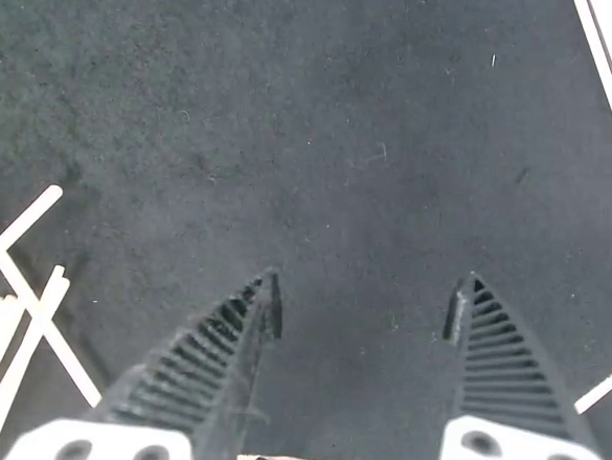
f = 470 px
Prompt: Give me the depth of pixel [415, 161]. Tell me briefly.
Response: Pixel [415, 161] is at a depth of 21.9 centimetres.

Prompt: From this vantage point, how far off is pixel [173, 448]? Tell me briefly.
Response: Relative to the camera, pixel [173, 448] sits at a depth of 7.6 centimetres.

Prompt: How far away does pixel [579, 442] sit from the point where this was shot? Tell me briefly.
Response: The distance from the camera to pixel [579, 442] is 7.6 centimetres.

Prompt: What's the range from the camera to pixel [341, 175]? Tell me briefly.
Response: The range from the camera to pixel [341, 175] is 22.0 centimetres.

Prompt: Give me the depth of pixel [372, 135]. Tell me briefly.
Response: Along the camera's viewing axis, pixel [372, 135] is 21.8 centimetres out.

